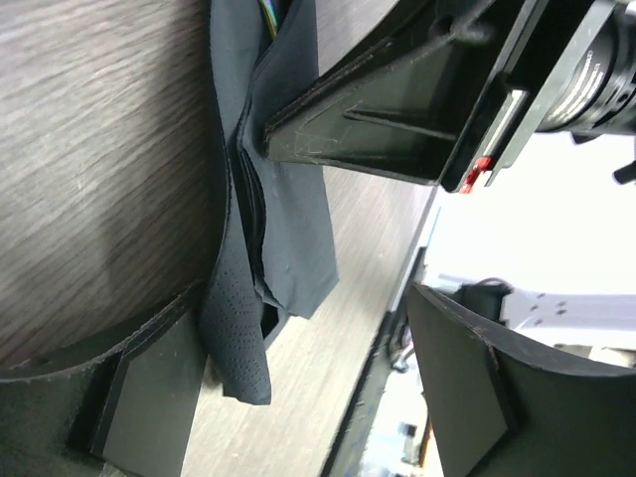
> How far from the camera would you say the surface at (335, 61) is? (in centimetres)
22.8 centimetres
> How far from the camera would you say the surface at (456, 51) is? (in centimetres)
14.4 centimetres
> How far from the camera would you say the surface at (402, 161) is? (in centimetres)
17.9 centimetres
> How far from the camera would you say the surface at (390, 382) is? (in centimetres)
56.2 centimetres
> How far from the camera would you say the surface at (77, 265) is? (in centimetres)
10.4 centimetres
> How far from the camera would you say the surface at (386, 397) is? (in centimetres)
56.2 centimetres
